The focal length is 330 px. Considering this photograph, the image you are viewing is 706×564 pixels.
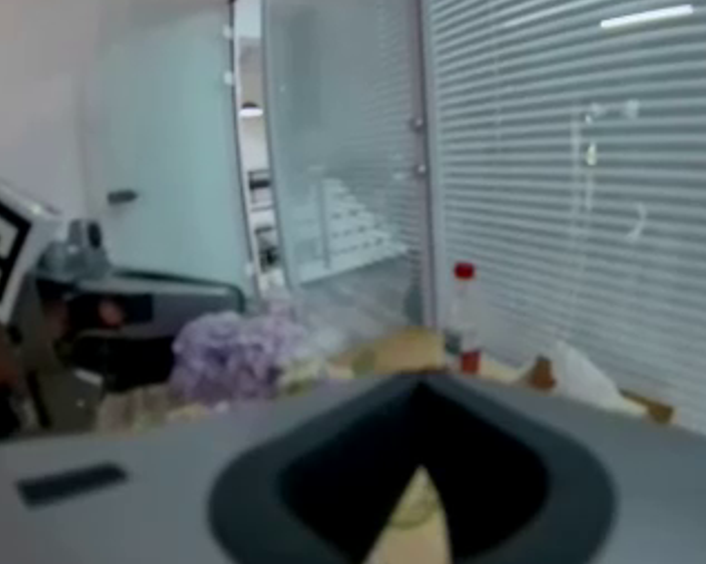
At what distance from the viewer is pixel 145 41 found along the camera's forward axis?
5.605 feet

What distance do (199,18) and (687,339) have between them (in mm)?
2807

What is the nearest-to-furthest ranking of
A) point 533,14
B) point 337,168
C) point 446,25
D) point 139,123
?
point 533,14
point 446,25
point 337,168
point 139,123

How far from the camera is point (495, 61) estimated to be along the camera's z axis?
1.428 ft

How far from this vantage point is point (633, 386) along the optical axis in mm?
394

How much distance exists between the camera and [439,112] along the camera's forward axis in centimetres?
57.5

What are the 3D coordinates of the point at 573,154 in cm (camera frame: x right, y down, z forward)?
(30.7, -16.9, 38.0)

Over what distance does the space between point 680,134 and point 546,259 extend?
268mm

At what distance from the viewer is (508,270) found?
54.4 cm

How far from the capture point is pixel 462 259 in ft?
2.089

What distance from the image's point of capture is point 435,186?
634 mm

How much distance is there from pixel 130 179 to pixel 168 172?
0.797ft

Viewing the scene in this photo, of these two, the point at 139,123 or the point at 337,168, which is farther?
the point at 139,123

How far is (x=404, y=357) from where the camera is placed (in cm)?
67.4

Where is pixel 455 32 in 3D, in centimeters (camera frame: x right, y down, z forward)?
(17.6, -45.3, 48.3)

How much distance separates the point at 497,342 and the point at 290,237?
1.071 metres

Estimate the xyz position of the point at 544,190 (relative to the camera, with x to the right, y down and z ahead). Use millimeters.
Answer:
(289, -131, 439)

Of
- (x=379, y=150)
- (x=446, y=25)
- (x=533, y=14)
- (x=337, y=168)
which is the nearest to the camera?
(x=533, y=14)

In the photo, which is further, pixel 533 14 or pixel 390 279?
pixel 390 279

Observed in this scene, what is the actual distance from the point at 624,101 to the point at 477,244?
13.83 inches

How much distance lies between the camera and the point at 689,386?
12.48 inches

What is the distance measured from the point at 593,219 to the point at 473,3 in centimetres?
42.8

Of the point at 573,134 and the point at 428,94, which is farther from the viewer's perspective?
the point at 428,94
